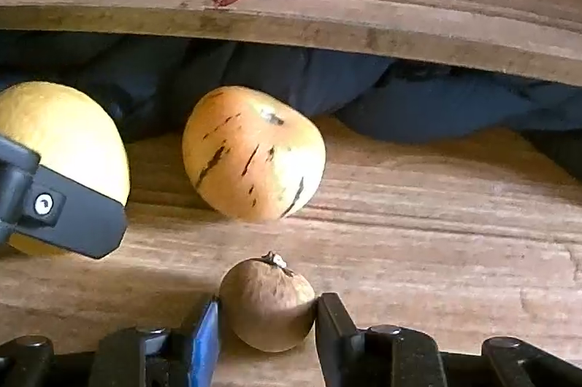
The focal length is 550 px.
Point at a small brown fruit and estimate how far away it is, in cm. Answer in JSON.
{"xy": [269, 302], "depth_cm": 13.5}
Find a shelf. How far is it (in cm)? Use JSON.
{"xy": [481, 17], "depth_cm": 16.7}
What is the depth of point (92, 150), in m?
0.16
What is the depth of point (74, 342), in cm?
16.4
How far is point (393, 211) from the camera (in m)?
0.20
